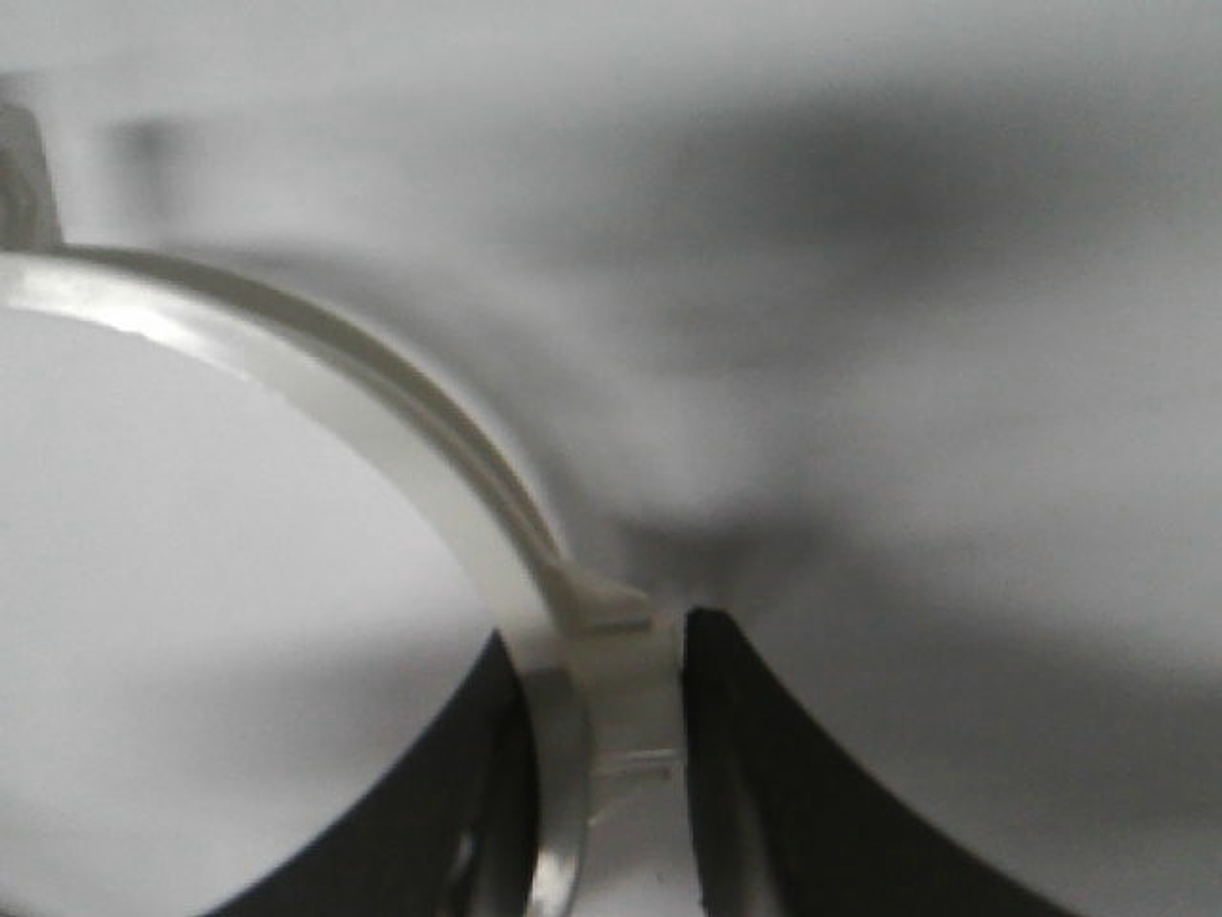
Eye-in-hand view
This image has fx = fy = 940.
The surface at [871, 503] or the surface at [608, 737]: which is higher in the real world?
The surface at [608, 737]
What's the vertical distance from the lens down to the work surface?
About 0.124 metres
